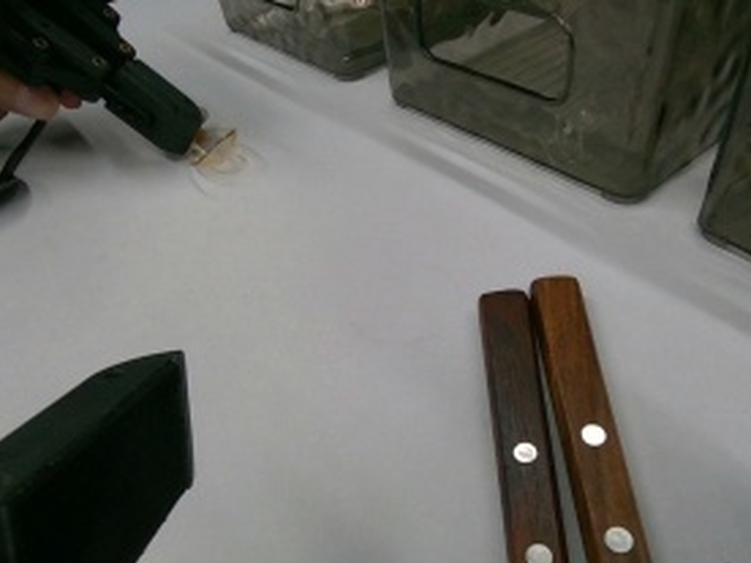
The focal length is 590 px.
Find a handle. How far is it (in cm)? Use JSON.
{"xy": [610, 531], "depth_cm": 13.1}
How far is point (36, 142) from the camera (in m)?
0.324
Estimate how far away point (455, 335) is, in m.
0.190
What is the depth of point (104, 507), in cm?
7.1
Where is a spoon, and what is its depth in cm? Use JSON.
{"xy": [6, 183], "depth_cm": 27.9}
